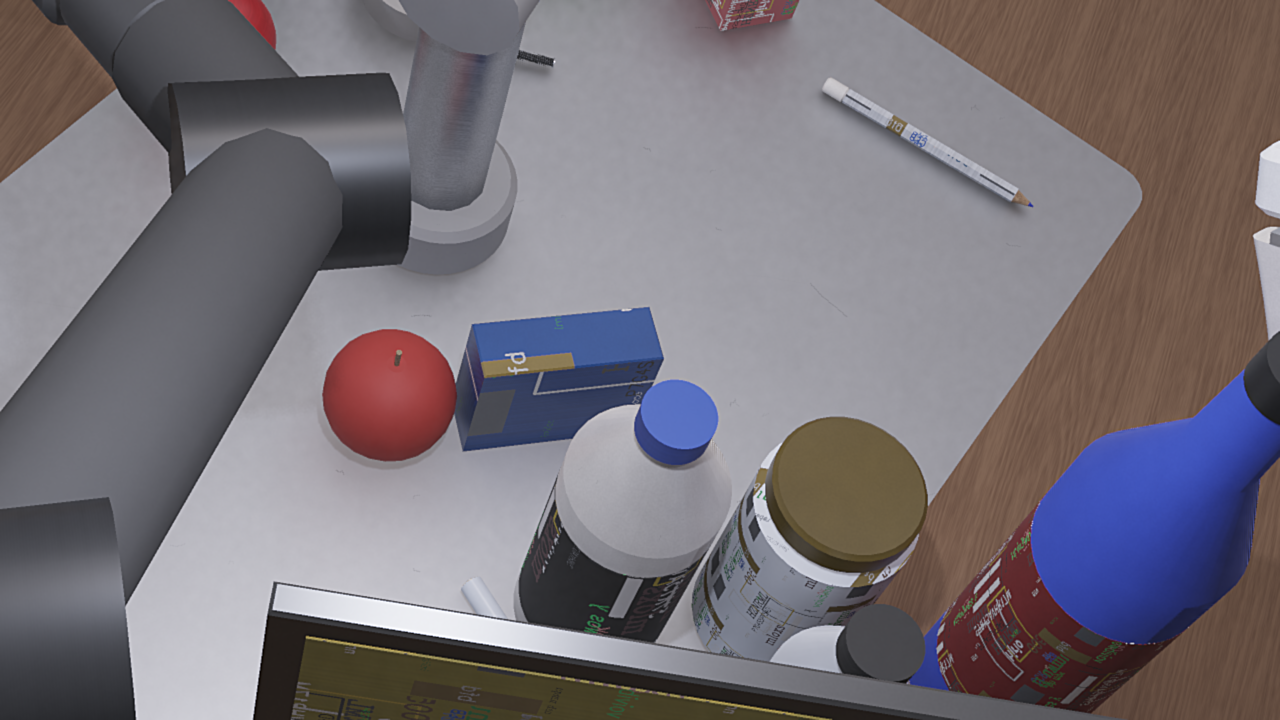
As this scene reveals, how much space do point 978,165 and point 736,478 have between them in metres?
0.246

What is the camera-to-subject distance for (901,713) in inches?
17.27

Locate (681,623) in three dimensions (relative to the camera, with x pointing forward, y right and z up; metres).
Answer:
(0.895, 0.019, -0.120)

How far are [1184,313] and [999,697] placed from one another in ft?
1.017

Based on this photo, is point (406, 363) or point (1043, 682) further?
point (406, 363)

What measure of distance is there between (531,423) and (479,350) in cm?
5.8

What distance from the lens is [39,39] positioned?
984mm

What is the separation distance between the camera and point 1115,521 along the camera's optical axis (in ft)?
2.393

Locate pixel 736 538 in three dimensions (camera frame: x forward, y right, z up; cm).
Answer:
(82.7, 4.1, -7.5)

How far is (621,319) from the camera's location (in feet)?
2.913

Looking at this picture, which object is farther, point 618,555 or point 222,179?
point 618,555

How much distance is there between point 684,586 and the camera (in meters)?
0.816

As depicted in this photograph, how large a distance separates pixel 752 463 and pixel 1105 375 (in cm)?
20.6

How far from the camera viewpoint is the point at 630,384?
2.943 feet

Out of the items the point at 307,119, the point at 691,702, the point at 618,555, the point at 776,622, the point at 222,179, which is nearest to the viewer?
the point at 691,702

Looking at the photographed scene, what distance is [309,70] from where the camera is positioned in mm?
1010

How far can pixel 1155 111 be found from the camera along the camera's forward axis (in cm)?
112.6

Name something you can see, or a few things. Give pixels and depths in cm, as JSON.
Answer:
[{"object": "jar", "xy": [811, 538], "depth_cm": 77.8}, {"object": "pencil", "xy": [924, 142], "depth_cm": 106.6}]
